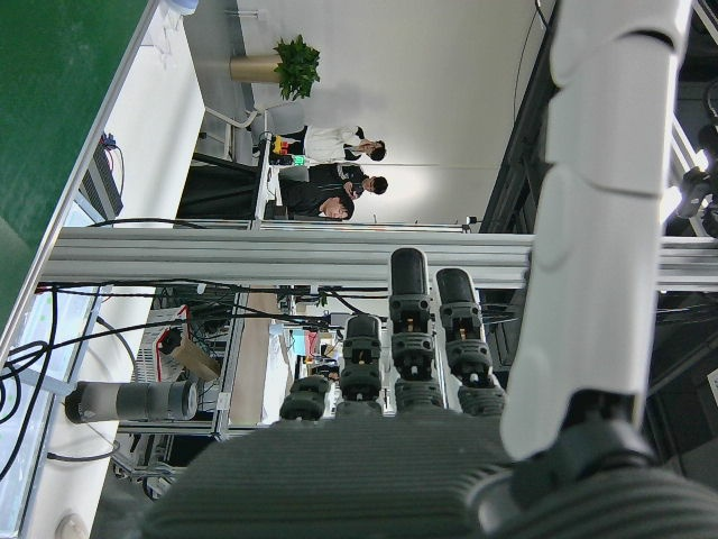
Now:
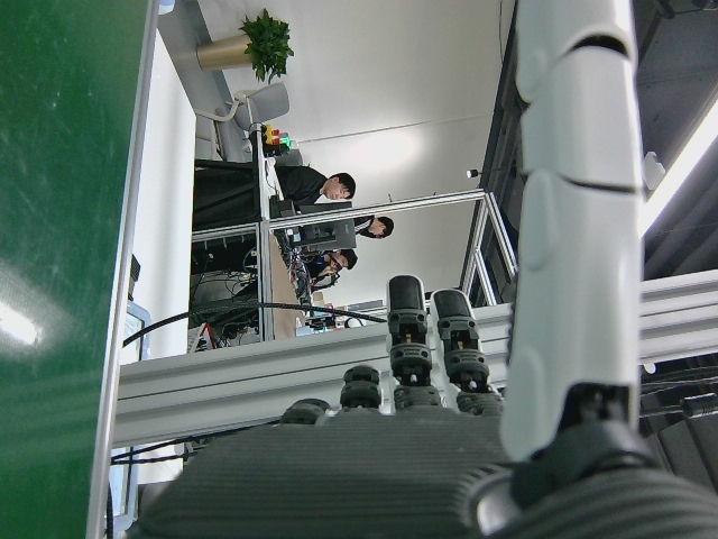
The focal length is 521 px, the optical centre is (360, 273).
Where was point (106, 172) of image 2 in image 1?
[90, 86]
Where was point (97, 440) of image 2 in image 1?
[48, 220]
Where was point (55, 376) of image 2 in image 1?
[33, 170]
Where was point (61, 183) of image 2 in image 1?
[60, 78]
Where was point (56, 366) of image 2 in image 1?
[35, 166]
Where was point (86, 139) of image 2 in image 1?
[81, 62]
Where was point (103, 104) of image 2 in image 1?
[98, 48]
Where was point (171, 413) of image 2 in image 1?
[105, 262]
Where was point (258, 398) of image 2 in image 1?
[166, 262]
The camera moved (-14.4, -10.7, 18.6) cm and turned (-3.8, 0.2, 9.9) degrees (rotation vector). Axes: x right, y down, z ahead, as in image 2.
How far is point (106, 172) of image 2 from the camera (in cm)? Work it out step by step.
In image 1: (90, 86)
Lens distortion: small
Corrected for the turn = (90, 86) rotated by (3.8, -0.2, -9.9) degrees = (49, 97)
Shift in y = 97 - 172 = -75 px
Pixels from centre = 97 - 273 = -176 px
Depth = (focal length × move down - pixels from centre × move ahead) / shift = (521 × (-10.7) - (-176) × 18.6) / (-75) = (-5574.7 - (-3273.6)) / (-75) = -2301.1 / (-75) = 30.7 cm
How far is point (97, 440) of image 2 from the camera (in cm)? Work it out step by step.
In image 1: (48, 220)
Lens distortion: small
Corrected for the turn = (48, 220) rotated by (3.8, -0.2, -9.9) degrees = (36, 240)
Shift in y = 240 - 440 = -200 px
Pixels from centre = 240 - 273 = -33 px
Depth = (focal length × move down - pixels from centre × move ahead) / shift = (521 × (-10.7) - (-33) × 18.6) / (-200) = (-5574.7 - (-613.8)) / (-200) = -4960.9 / (-200) = 24.8 cm
